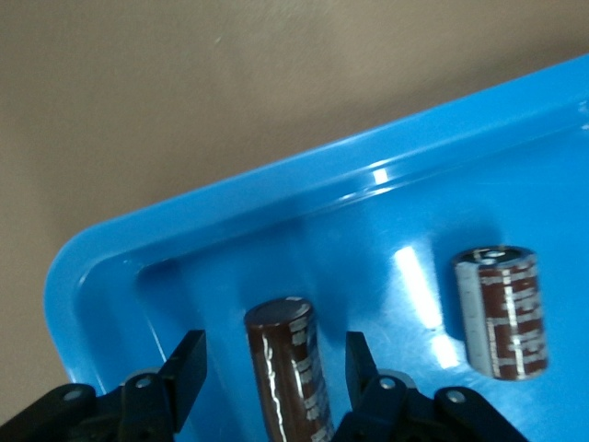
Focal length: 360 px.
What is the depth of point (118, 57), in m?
0.16
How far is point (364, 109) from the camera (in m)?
0.15
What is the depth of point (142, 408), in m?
0.10
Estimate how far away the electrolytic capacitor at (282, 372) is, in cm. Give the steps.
Actual size ≈ 2.8 cm
Endpoints: (255, 377), (322, 367)
Size in pixels = sqrt((322 - 255)^2 + (377 - 367)^2) = 68 px
Depth = focal length * actual size / size in pixels = 360 * 2.8 / 68 = 14.8 cm
